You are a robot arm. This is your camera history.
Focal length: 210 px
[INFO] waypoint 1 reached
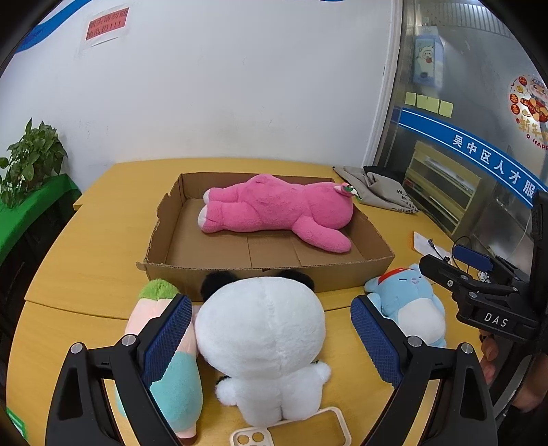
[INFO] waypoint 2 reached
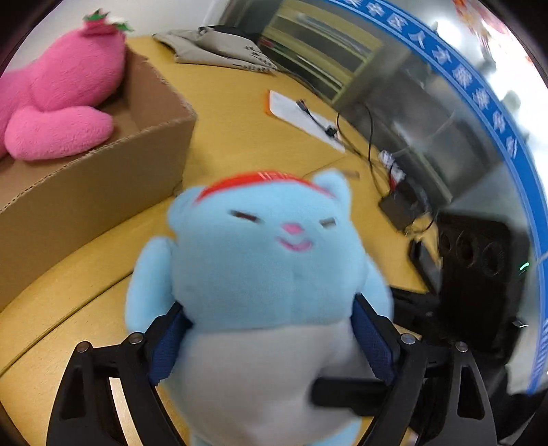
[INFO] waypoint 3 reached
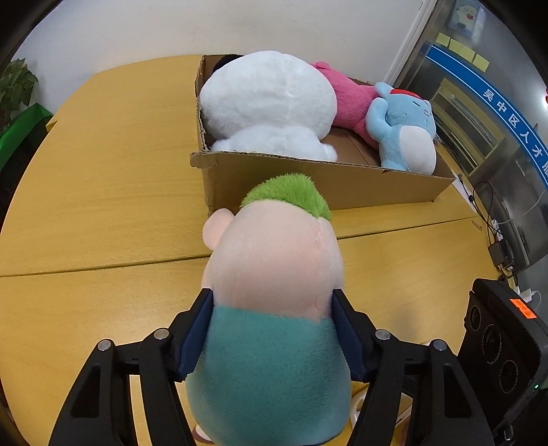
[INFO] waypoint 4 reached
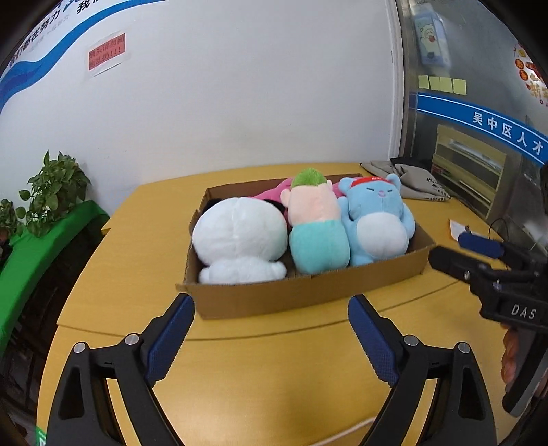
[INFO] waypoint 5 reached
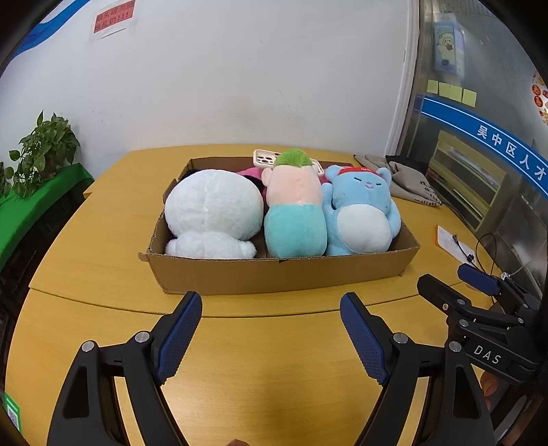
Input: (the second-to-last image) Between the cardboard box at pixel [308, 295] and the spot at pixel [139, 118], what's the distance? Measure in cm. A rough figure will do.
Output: roughly 96 centimetres
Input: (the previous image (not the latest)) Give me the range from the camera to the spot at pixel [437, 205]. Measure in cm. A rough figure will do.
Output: roughly 60 centimetres
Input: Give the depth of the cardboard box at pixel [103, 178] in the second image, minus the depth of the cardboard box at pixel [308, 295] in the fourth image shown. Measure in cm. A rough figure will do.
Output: -21 centimetres
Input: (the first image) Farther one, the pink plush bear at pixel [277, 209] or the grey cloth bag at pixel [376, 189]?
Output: the grey cloth bag
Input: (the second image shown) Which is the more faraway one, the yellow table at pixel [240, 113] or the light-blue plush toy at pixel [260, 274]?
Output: the yellow table
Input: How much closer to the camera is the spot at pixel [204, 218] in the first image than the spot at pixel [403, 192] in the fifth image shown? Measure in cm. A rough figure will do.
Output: 21 centimetres
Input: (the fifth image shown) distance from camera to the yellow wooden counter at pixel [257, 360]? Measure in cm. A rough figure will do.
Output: roughly 23 centimetres
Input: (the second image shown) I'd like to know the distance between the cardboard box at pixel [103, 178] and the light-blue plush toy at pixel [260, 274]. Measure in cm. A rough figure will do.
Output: roughly 11 centimetres
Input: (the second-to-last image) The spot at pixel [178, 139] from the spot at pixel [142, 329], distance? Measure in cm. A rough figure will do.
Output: roughly 79 centimetres
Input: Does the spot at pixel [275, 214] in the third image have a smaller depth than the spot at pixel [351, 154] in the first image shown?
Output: yep
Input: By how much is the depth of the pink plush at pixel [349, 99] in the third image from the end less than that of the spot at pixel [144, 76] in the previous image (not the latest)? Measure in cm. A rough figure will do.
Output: 31 centimetres
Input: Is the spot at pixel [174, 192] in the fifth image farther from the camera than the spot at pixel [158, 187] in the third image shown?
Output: yep
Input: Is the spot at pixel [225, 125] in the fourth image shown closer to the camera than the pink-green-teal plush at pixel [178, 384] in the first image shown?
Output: nope
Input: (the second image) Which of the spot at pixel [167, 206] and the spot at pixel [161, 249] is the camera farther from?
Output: the spot at pixel [167, 206]
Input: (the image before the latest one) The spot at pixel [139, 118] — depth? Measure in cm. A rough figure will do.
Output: roughly 69 centimetres
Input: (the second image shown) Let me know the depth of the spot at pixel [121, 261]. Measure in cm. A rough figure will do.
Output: roughly 13 centimetres
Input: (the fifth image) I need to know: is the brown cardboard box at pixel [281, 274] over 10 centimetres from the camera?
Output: yep
